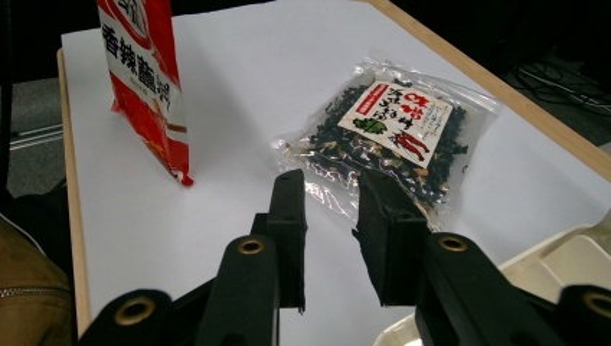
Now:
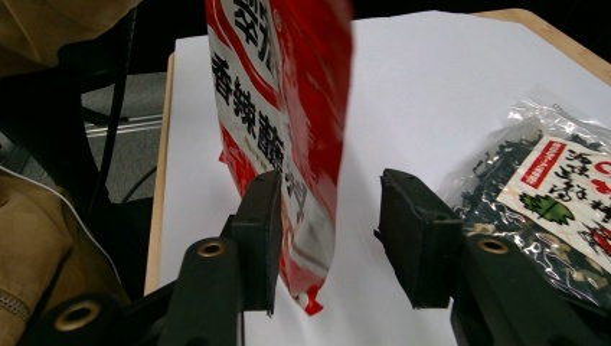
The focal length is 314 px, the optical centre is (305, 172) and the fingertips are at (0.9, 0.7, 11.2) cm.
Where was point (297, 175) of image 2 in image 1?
[163, 79]
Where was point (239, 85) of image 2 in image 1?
[123, 42]
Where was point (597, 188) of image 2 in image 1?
[403, 109]
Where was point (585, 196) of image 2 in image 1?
[396, 115]
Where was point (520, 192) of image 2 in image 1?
[354, 118]
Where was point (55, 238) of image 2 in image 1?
out of view
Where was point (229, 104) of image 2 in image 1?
[117, 57]
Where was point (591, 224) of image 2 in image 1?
[397, 131]
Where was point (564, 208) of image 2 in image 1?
[381, 124]
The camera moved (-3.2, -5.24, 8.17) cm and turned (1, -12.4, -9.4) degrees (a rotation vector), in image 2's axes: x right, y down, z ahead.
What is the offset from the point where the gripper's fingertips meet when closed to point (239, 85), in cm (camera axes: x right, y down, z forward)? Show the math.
In image 1: (123, 42)
Lens distortion: too large to triangulate
Depth ≈ 16.0 cm
Right of the camera = (x - centre x) × depth / focal length = (239 - 305) × 16.0 / 314 = -3.4 cm
Down from the camera = (y - centre y) × depth / focal length = (85 - 172) × 16.0 / 314 = -4.4 cm
Offset = (right, down, depth) - fingertips = (-3.4, -4.4, 16.0) - (0.9, 0.7, 11.2) = (-4.3, -5.1, 4.8) cm
Between the fingers? no
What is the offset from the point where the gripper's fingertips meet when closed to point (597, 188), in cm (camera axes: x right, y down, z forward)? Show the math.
In image 1: (403, 109)
Lens distortion: small
Corrected for the turn = (403, 109) rotated by (-1, 12.4, 9.4) degrees = (493, 133)
Parallax in x = 493 - 597 = -104 px
Pixels from centre = 493 - 305 = 188 px
Depth = (focal length × move right - pixels from centre × move ahead) / parallax = (314 × (-3.2) - 188 × 8.17) / (-104) = (-1004.8 - 1535.96) / (-104) = -2540.76 / (-104) = 24.4 cm
Right of the camera ≈ 22.9 cm
Down from the camera ≈ 1.2 cm
Offset = (right, down, depth) - fingertips = (22.9, 1.2, 24.4) - (0.9, 0.7, 11.2) = (22.0, 0.5, 13.2) cm
Between the fingers? no
